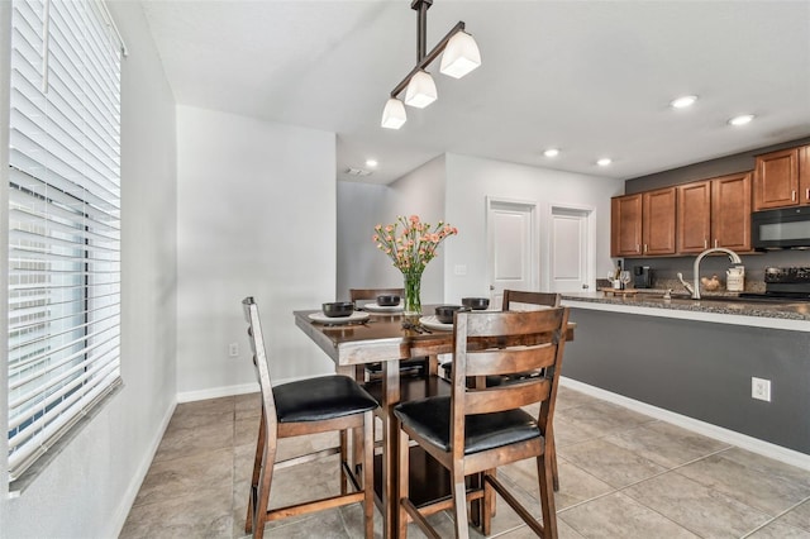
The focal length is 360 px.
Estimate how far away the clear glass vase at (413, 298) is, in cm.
180.7
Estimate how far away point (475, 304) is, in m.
1.87
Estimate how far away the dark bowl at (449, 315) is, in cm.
156.2
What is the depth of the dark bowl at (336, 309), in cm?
169.3
